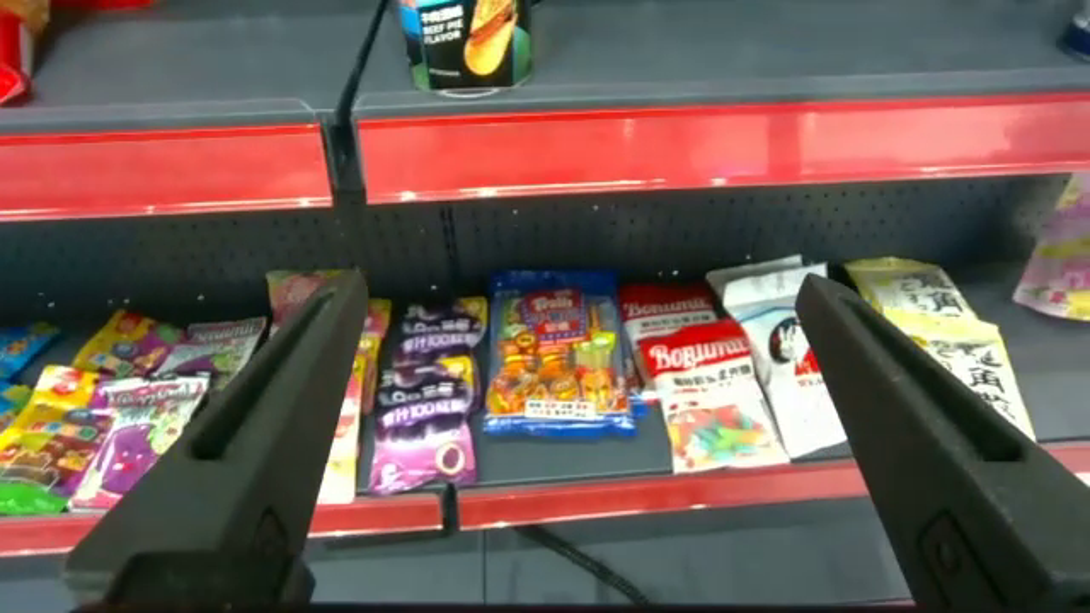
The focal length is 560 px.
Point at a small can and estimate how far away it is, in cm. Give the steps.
Pixel: (467, 34)
Endpoints: (407, 48), (530, 48)
Size in pixels = 530 - 407 = 123 px
True size ≈ 6.0 cm
Distance from the camera = focal length × true size / size in pixels = 560 × 6.0 / 123 = 27.3 cm
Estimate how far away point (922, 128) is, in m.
0.280
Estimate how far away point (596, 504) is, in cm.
59.1
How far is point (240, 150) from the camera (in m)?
0.269
